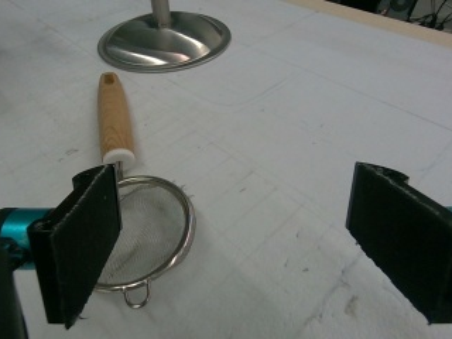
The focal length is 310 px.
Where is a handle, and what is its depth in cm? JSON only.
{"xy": [113, 120], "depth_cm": 21.7}
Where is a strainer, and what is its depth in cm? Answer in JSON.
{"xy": [153, 243], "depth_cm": 16.9}
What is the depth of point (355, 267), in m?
0.154
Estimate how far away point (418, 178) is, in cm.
19.5
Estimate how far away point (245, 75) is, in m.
0.286
